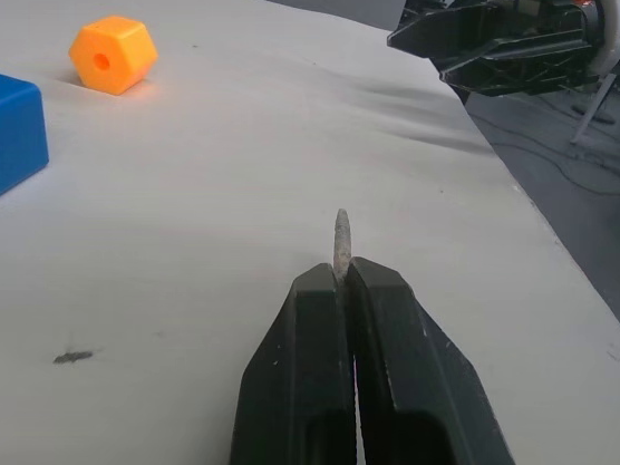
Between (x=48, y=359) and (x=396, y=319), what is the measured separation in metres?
0.076

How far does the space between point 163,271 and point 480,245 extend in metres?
0.121

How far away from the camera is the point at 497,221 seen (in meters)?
0.197

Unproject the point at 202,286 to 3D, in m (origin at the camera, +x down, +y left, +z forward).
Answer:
(0.015, 0.030, 0.122)

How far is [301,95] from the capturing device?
0.891 ft

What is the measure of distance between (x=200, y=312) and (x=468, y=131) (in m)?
0.240

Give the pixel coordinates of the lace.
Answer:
[341,238]

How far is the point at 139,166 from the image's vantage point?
0.164m

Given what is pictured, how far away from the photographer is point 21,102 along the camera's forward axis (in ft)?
0.425

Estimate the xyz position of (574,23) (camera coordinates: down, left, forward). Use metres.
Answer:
(-0.111, -0.141, 0.234)

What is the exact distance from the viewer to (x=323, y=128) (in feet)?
0.774

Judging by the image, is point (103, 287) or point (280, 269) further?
point (280, 269)

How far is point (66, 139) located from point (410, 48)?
0.717ft

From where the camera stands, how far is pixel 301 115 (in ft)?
0.805

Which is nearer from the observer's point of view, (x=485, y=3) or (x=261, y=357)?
(x=261, y=357)

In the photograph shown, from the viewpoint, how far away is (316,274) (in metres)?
0.089

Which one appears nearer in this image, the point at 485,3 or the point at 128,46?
the point at 128,46

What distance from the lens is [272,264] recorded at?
0.136 m
